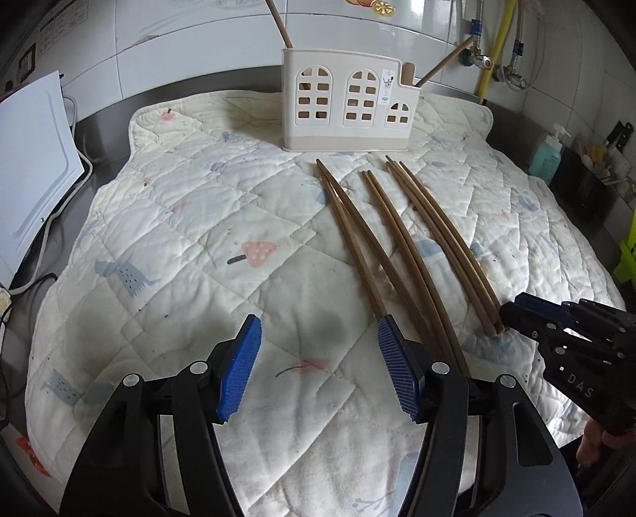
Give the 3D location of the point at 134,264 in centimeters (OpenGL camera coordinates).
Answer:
(-15.9, -0.6, -16.5)

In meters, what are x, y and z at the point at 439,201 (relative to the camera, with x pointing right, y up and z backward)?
(0.134, 0.062, -0.247)

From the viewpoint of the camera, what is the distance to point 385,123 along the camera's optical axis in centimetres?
29.7

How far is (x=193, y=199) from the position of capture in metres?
0.226

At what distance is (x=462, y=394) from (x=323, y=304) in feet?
0.358

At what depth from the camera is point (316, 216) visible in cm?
21.5

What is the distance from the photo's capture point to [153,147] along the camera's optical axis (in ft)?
1.089

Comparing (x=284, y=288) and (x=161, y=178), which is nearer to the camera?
(x=284, y=288)

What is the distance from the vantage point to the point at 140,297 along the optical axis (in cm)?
14.7

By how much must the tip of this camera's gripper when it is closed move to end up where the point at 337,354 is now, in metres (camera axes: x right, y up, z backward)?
(0.010, -0.023, -0.005)

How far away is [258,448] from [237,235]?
156 millimetres

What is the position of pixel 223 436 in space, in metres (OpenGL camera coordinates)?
(-0.050, -0.093, -0.095)

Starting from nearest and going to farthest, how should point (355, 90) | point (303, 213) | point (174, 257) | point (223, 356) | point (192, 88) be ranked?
point (223, 356)
point (174, 257)
point (303, 213)
point (355, 90)
point (192, 88)

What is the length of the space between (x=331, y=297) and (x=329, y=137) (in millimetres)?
231

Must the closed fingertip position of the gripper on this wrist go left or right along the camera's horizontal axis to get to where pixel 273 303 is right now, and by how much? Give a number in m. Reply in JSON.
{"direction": "left", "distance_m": 0.030}

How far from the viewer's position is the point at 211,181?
0.825ft

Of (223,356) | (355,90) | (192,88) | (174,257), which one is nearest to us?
(223,356)

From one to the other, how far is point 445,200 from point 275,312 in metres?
0.222

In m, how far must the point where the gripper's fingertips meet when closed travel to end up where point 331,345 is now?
0.021

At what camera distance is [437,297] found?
0.523 ft

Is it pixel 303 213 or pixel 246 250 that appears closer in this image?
pixel 246 250

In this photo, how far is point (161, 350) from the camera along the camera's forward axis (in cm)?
12.4

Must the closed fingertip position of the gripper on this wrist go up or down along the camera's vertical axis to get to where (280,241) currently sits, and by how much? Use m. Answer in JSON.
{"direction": "up", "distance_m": 0.047}

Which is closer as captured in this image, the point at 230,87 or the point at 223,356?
the point at 223,356

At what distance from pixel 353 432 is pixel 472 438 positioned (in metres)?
0.076

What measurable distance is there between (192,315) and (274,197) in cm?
13.6

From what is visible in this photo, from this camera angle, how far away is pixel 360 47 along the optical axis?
1.071ft
